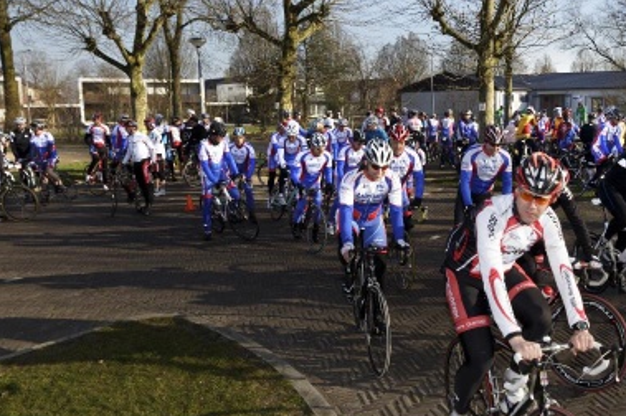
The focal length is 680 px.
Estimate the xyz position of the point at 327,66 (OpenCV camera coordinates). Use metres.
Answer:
(1.15, -9.92, 47.58)

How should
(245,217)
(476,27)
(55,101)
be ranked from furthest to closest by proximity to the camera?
(55,101) > (476,27) > (245,217)

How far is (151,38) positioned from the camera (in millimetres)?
25302

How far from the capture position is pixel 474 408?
4885mm

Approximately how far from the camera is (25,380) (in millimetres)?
6765

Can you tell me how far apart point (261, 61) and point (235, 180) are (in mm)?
33505

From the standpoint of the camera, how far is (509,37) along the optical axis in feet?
68.6

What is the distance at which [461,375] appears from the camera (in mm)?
4368

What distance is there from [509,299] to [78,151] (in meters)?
39.7

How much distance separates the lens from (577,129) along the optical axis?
78.0 ft

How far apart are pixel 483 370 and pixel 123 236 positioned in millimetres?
11642

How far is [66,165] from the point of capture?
30801 mm

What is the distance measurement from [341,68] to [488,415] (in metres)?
45.9

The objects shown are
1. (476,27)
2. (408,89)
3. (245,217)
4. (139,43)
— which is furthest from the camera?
(408,89)

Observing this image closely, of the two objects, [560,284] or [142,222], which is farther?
[142,222]

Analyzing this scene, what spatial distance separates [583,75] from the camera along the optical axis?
63275 mm

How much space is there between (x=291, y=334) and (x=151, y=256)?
18.0 feet

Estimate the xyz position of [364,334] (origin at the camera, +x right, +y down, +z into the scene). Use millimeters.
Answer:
(586, 1367, 7507)

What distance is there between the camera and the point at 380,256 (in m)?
7.17

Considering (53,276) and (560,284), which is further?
(53,276)

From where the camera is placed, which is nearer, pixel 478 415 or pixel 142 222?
pixel 478 415

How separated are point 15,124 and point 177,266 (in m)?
10.4

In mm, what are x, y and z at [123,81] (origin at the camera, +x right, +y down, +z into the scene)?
(-15335, -10660, 59945)
